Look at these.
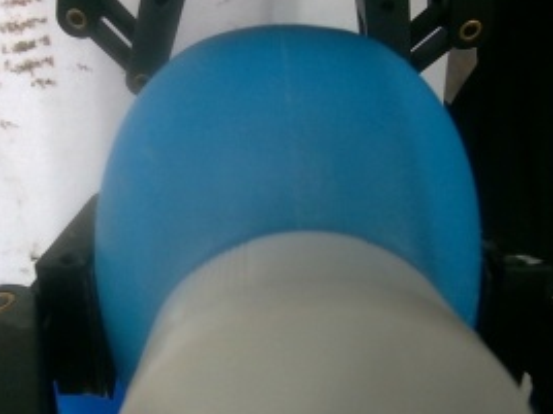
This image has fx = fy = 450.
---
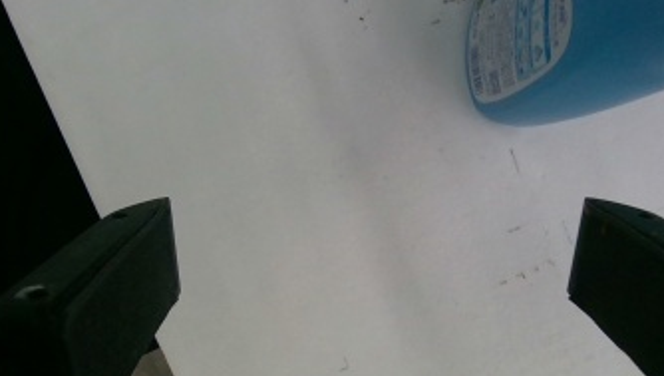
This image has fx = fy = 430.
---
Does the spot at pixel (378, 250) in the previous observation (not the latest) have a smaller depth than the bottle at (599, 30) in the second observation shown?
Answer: Yes
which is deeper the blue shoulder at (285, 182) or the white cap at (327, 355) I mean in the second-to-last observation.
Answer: The blue shoulder
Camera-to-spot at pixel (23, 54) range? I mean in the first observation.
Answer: 24.3 centimeters
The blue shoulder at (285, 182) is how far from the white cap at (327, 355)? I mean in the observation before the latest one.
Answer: 3.2 centimeters
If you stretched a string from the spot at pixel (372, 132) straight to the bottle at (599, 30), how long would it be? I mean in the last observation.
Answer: 13.7 centimeters
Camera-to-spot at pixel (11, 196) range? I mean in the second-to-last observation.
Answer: 27.2 centimeters
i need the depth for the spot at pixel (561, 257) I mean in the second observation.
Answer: 24.9 centimeters
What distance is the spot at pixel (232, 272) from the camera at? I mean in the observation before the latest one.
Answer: 6.7 centimeters
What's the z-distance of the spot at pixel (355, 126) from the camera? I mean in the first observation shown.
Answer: 8.1 centimeters
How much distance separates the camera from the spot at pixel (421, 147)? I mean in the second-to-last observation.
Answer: 8.4 centimeters
